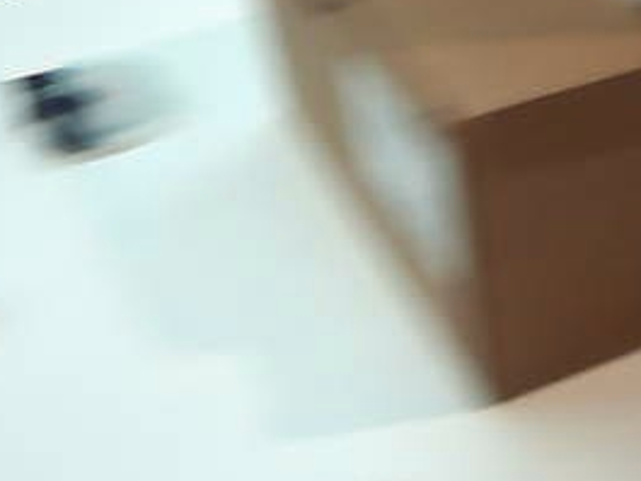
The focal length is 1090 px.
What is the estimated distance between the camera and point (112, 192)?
15.55 inches

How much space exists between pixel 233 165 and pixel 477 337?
147 millimetres

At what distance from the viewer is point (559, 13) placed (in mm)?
273

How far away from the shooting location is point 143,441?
302 mm

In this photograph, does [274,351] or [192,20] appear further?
[192,20]

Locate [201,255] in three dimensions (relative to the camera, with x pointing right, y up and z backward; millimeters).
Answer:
(-38, -4, -361)

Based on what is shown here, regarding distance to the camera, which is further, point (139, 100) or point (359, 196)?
point (139, 100)

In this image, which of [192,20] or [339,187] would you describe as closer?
[339,187]

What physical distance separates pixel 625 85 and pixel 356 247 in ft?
0.402

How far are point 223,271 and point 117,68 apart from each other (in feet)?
0.471

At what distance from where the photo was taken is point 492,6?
0.279 metres

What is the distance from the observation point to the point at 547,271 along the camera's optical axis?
27.7 centimetres

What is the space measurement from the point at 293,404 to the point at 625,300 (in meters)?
0.094

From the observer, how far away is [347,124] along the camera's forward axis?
1.092 ft

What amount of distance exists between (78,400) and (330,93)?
11.4 centimetres

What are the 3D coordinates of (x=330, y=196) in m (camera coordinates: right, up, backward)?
(0.003, 0.015, -0.376)

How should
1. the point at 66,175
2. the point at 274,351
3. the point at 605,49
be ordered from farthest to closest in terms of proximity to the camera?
1. the point at 66,175
2. the point at 274,351
3. the point at 605,49

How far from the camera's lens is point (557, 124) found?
25.2cm

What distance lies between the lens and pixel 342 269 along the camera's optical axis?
13.60 inches

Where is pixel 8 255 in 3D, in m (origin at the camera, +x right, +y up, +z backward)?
(-0.100, -0.004, -0.375)

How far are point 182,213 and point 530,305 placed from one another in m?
0.142

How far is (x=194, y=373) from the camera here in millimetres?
319

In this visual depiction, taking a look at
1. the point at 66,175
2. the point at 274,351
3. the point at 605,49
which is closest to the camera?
the point at 605,49
